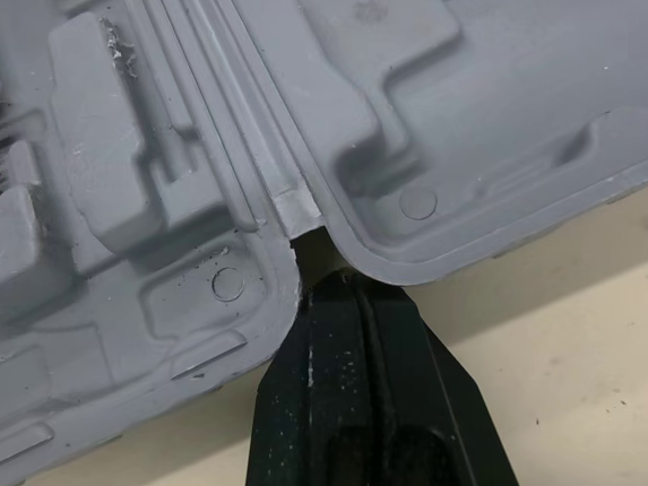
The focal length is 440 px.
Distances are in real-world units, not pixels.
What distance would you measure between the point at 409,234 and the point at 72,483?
0.10 m

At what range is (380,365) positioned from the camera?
2.65 inches

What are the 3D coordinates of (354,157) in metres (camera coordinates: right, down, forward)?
(0.006, -0.018, 0.092)

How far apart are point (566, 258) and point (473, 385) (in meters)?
0.04

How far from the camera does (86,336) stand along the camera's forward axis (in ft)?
0.34

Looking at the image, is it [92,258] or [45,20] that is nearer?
[92,258]

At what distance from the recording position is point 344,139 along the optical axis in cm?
9.1

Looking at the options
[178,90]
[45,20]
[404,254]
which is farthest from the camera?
[45,20]

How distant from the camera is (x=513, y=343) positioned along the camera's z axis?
94 millimetres

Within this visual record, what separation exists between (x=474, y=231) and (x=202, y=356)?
5.4 cm

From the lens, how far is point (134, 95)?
0.11m

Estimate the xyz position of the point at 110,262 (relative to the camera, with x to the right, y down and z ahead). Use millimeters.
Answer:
(-52, 5, 106)

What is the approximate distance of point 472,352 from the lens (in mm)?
95

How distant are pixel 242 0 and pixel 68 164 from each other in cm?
5.7

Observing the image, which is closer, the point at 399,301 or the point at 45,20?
the point at 399,301

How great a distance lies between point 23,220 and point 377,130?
8.3 centimetres

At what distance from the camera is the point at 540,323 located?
0.309ft

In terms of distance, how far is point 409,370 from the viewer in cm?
6.6

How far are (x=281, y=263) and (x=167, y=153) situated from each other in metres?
0.04

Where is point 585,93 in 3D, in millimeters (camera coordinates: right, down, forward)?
(59, -34, 100)

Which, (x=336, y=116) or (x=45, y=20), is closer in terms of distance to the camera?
(x=336, y=116)

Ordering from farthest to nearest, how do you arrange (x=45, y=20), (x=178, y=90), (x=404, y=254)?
(x=45, y=20), (x=178, y=90), (x=404, y=254)

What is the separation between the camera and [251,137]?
0.09 meters
